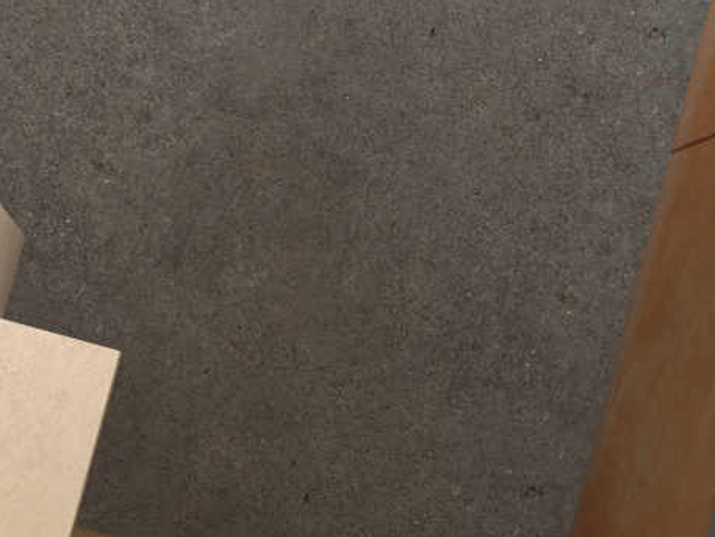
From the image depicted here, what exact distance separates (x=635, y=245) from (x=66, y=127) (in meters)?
1.21

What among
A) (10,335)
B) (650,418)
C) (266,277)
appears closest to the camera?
(10,335)

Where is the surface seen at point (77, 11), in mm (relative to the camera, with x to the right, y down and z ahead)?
(-568, -519, 2825)

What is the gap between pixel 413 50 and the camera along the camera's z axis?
9.63ft

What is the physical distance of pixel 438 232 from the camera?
2.92 m

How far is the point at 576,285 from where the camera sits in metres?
2.96

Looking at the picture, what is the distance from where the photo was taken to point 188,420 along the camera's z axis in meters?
2.81

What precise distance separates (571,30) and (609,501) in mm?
987

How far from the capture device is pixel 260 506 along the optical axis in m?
2.82

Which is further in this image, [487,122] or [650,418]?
[487,122]

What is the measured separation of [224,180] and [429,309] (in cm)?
50

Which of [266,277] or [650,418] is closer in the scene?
[650,418]

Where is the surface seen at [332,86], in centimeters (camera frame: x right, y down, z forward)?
(-5, -37, 290)

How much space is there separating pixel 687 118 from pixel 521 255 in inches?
17.5

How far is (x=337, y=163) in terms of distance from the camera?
289cm

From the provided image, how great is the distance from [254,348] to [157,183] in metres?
0.39

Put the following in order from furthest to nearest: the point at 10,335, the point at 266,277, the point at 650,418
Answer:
1. the point at 266,277
2. the point at 650,418
3. the point at 10,335

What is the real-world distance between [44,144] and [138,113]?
0.20 meters

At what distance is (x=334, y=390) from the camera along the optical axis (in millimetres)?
2858

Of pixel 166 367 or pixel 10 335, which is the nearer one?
pixel 10 335

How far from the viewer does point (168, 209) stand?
9.27 ft

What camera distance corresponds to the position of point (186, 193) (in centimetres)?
284

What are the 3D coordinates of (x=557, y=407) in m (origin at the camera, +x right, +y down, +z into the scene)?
(0.42, 0.29, 2.93)
